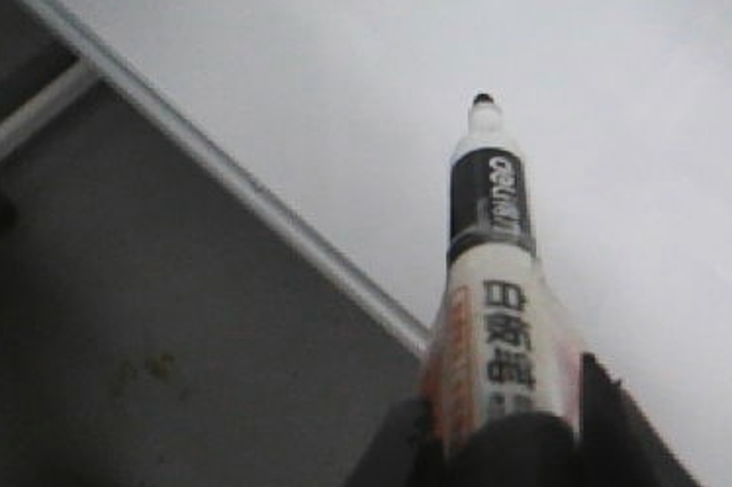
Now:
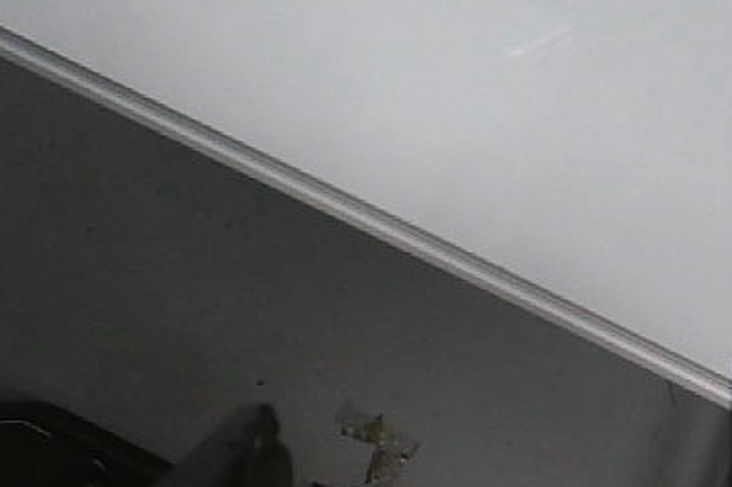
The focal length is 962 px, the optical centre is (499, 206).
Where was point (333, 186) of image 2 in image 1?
hidden
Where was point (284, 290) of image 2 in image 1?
hidden
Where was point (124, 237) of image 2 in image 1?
[325, 393]
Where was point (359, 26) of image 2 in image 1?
[660, 310]
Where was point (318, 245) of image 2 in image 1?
hidden
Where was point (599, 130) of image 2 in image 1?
out of view
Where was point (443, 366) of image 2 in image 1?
out of view
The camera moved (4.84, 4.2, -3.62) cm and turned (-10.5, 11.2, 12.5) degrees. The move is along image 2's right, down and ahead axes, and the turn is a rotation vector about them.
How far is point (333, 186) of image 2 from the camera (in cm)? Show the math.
Same point in image 1: hidden, so can't triangulate
Estimated depth ~ 47.3 cm
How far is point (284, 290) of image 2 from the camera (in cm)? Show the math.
Same point in image 1: hidden, so can't triangulate
Estimated depth ~ 112.2 cm
